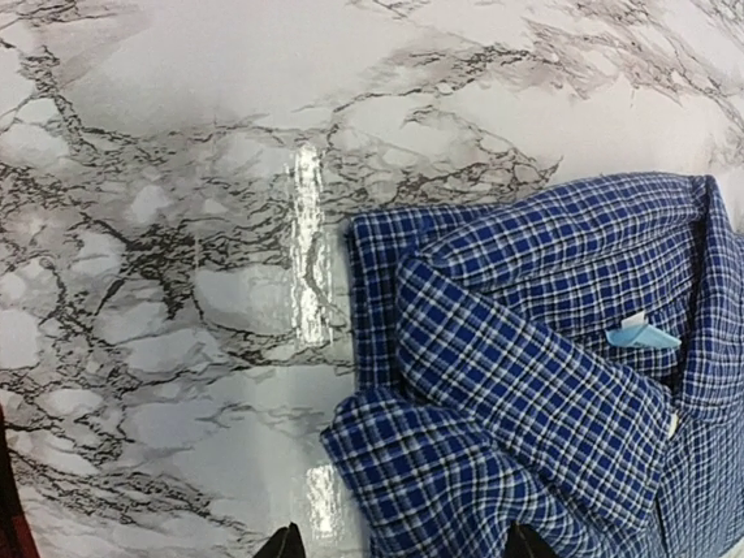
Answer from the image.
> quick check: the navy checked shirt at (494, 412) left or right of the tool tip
Easy: right.
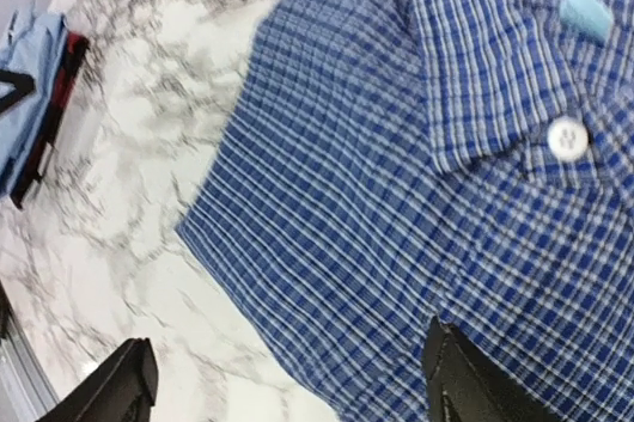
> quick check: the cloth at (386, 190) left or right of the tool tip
Easy: right.
